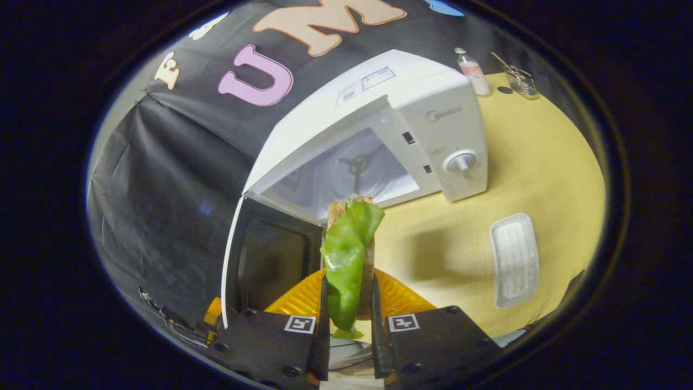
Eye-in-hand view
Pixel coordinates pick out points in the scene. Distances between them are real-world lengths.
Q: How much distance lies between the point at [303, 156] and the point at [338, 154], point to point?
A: Approximately 288 mm
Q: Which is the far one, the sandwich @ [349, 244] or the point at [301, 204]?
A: The point at [301, 204]
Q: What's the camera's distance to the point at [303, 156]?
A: Approximately 226 mm
